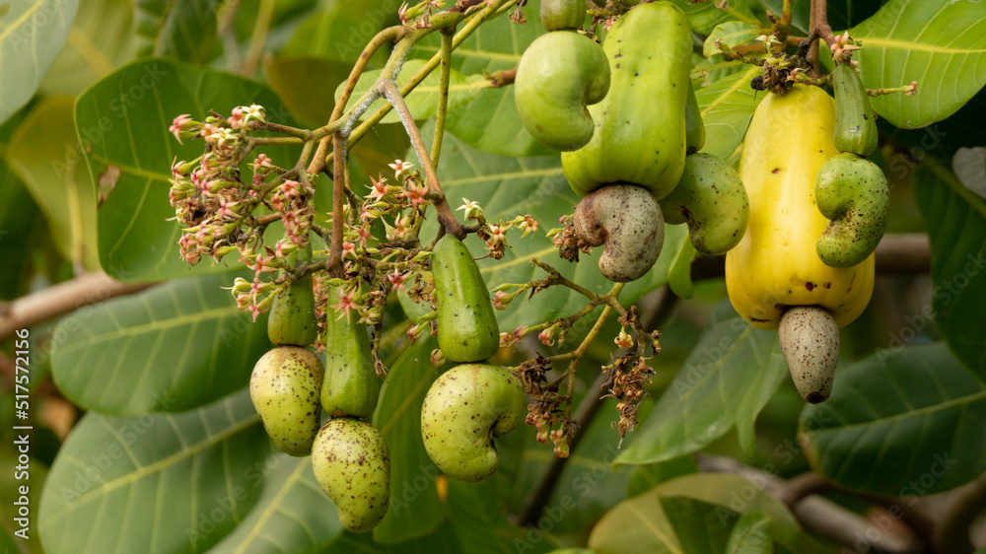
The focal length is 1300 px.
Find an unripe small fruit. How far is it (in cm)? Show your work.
Location: (353, 471)
Edges: (339, 417), (368, 530)
Size in the image = sqrt((368 - 339)^2 + (530 - 417)^2) = 117 px
Physical size ≈ 3.7 cm
Depth = focal length * physical size / size in the image = 1300 * 3.7 / 117 = 41.1 cm
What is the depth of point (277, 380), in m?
0.430
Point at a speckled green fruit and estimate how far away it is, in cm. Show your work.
Location: (462, 305)
Edges: (447, 235), (475, 361)
Size in the image = sqrt((475 - 447)^2 + (361 - 235)^2) = 129 px
Physical size ≈ 4.1 cm
Depth = focal length * physical size / size in the image = 1300 * 4.1 / 129 = 41.3 cm
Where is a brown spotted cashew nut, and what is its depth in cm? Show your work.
Location: (621, 230)
Edges: (603, 186), (642, 275)
Size in the image = sqrt((642 - 603)^2 + (275 - 186)^2) = 97 px
Physical size ≈ 2.8 cm
Depth = focal length * physical size / size in the image = 1300 * 2.8 / 97 = 37.5 cm
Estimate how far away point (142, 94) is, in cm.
63.0
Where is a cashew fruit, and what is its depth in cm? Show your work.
Location: (789, 217)
Edges: (777, 325), (787, 93)
Size in the image = sqrt((787 - 777)^2 + (325 - 93)^2) = 232 px
Physical size ≈ 7.8 cm
Depth = focal length * physical size / size in the image = 1300 * 7.8 / 232 = 43.7 cm
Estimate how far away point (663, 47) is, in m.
0.394
